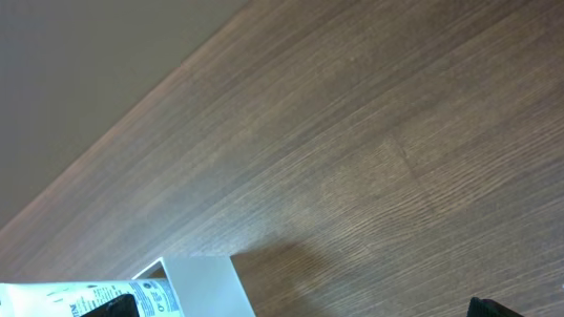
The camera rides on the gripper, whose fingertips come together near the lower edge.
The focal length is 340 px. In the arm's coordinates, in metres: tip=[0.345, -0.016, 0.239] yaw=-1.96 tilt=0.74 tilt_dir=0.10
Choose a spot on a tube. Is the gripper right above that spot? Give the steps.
Tube: at (38, 305)
Spot straight below the gripper: (418, 276)
Error right in the picture ~ -0.240 m
Error up in the picture ~ -0.018 m
Picture right, in the arm's axes = (cos(yaw), sin(yaw)) = (cos(-1.96), sin(-1.96)) = (-0.379, -0.925)
Picture up, in the arm's axes = (-sin(yaw), cos(yaw)) = (0.925, -0.379)
Move = error right * picture right + error up * picture up = -0.240 * (-0.379, -0.925) + (-0.018) * (0.925, -0.379) = (0.074, 0.229) m
Target = tip + move = (0.345, -0.016) + (0.074, 0.229) = (0.419, 0.213) m
Distance to move = sqrt(0.074**2 + 0.229**2) = 0.241 m
Lined up (within 0.02 m)? 0.241 >= 0.02, so no
